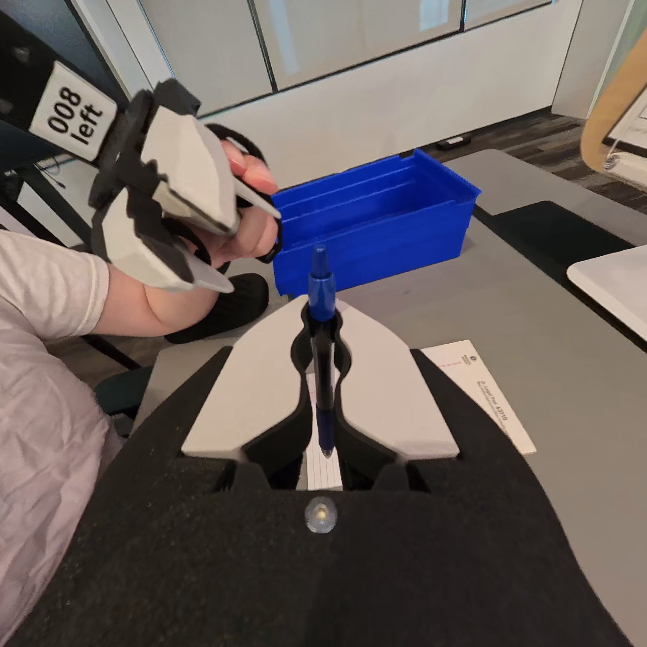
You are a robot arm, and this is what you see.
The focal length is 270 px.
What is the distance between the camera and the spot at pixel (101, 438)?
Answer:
about 33.6 cm
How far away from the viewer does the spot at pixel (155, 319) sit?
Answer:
about 38.8 cm
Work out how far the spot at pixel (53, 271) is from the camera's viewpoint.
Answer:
about 29.8 cm
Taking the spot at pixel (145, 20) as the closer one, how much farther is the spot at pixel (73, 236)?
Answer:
about 69.8 cm
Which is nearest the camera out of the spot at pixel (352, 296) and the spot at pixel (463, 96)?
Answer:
the spot at pixel (352, 296)
